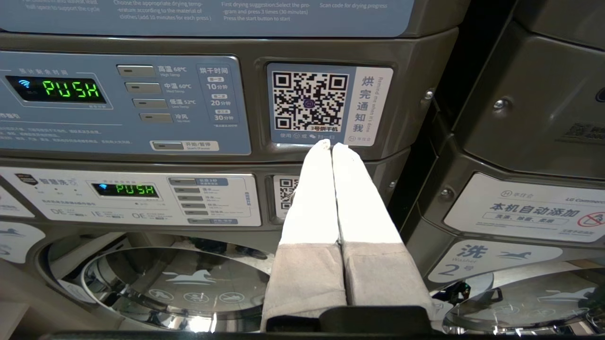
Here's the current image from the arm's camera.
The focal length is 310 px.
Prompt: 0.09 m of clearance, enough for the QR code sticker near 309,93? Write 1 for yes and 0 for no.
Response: 1

